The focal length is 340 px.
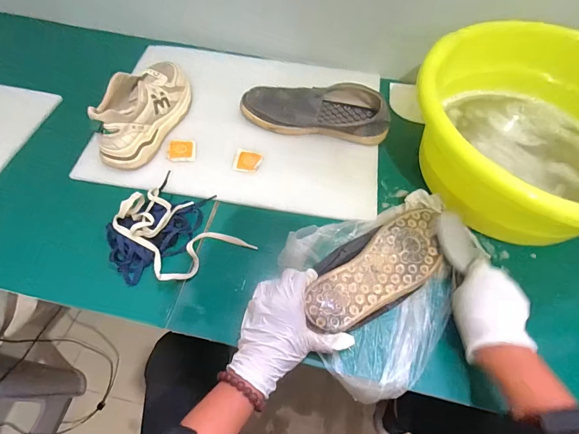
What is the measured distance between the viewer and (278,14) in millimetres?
742

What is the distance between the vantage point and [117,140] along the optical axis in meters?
0.53

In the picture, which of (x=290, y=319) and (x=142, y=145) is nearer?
(x=290, y=319)

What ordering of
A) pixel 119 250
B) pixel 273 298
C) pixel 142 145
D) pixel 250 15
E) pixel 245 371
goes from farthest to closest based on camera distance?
1. pixel 250 15
2. pixel 142 145
3. pixel 119 250
4. pixel 273 298
5. pixel 245 371

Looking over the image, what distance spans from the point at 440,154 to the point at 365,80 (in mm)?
324

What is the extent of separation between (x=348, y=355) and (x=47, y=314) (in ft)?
2.73

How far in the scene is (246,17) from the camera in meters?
0.75

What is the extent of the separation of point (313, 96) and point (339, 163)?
0.412ft

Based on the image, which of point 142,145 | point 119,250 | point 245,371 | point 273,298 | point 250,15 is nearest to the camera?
point 245,371

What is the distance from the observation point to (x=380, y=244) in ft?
1.63

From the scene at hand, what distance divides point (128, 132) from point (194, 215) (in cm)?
16.6

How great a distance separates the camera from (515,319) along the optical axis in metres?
0.41

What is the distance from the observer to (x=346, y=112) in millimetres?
633

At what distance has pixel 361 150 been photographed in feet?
2.03

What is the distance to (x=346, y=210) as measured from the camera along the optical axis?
1.855 ft

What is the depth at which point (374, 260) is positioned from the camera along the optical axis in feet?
1.59

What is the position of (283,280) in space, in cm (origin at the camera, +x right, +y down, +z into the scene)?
(-0.8, 8.3, 44.6)

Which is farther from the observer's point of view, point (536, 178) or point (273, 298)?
point (536, 178)

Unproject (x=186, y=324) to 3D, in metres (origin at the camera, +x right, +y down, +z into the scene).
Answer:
(-0.139, 0.145, 0.456)

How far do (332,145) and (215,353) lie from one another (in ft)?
1.41

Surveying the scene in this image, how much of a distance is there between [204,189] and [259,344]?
0.881 ft

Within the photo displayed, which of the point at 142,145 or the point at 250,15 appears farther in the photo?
the point at 250,15

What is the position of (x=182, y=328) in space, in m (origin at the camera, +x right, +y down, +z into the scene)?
(-0.143, 0.149, 0.453)
